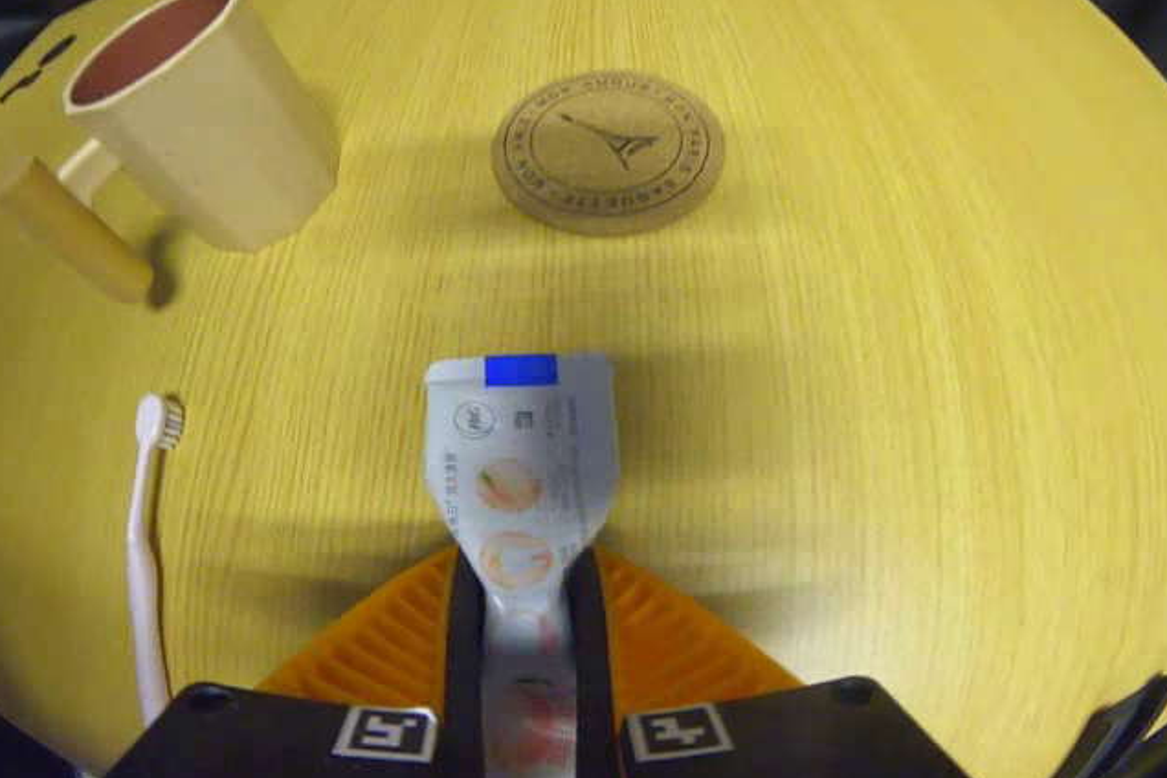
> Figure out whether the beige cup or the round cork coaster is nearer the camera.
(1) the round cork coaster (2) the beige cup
2
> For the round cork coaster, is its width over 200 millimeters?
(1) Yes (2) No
2
